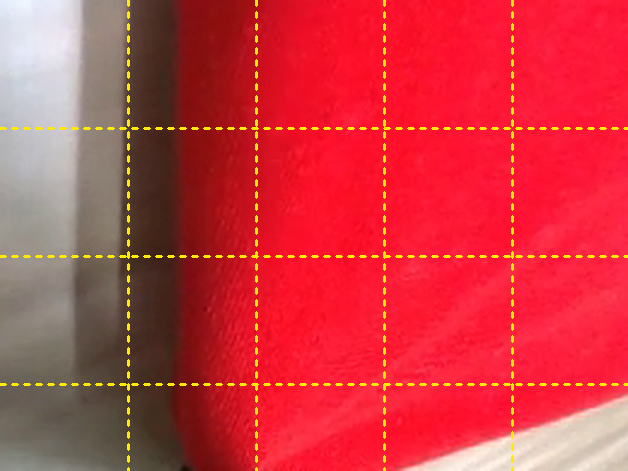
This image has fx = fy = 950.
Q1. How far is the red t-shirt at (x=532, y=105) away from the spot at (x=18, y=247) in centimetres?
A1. About 7.7 cm.

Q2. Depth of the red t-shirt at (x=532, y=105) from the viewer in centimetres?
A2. It's about 14.4 cm away.

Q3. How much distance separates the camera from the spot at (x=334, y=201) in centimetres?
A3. Maybe 13.1 cm.

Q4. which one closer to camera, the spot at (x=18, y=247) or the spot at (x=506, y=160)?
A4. It's the spot at (x=18, y=247).

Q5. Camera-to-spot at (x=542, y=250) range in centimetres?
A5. 16.3 cm.

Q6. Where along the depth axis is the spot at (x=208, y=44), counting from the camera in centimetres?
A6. Approximately 10.9 cm.

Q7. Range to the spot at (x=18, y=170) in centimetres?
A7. Roughly 10.4 cm from the viewpoint.

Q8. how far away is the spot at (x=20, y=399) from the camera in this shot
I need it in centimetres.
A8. Around 12.0 cm.

